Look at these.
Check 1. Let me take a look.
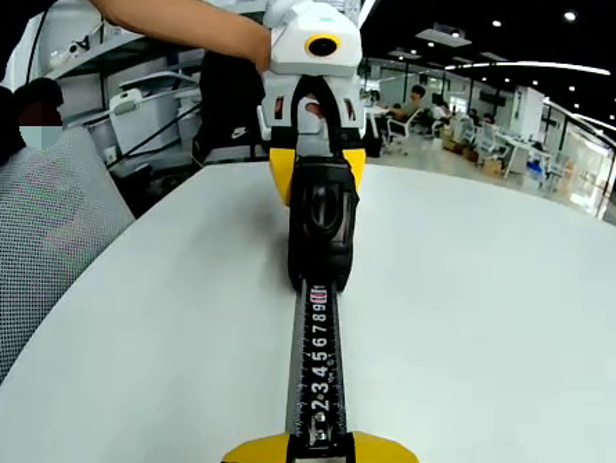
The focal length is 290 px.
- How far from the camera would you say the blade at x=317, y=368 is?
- roughly 5.2 in
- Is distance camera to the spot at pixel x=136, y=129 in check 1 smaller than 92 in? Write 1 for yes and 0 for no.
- 1
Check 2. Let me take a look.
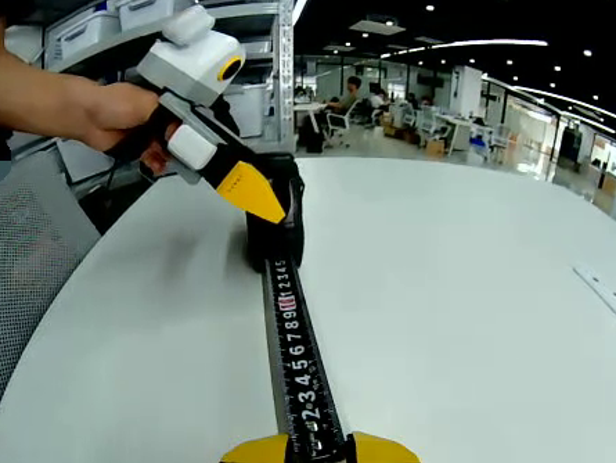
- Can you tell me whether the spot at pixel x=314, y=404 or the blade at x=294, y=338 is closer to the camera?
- the spot at pixel x=314, y=404
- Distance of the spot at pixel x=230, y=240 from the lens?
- roughly 11.6 in
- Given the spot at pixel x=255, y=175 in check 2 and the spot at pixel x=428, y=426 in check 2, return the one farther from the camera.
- the spot at pixel x=255, y=175 in check 2
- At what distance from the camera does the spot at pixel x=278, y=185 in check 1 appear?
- roughly 9.3 in
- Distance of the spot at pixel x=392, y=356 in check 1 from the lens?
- roughly 6.2 in
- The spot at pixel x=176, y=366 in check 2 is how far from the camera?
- roughly 6.0 in
